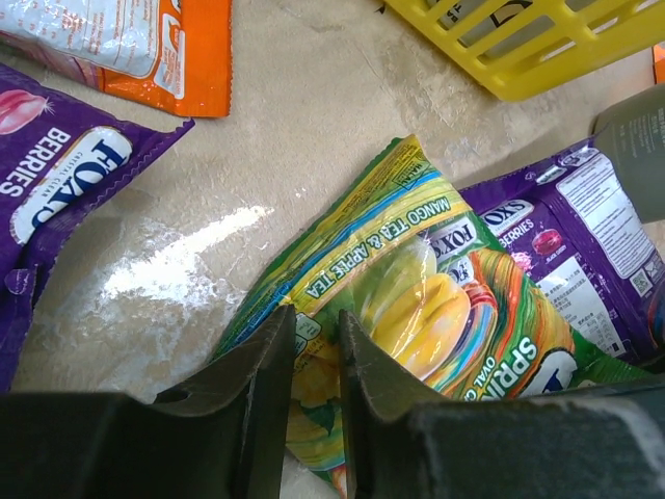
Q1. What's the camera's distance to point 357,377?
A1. 3.4 in.

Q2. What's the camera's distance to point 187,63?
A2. 6.2 in.

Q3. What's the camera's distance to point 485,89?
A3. 9.4 in.

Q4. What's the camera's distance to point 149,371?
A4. 5.6 in.

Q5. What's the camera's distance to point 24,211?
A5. 3.9 in.

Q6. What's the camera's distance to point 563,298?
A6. 7.9 in.

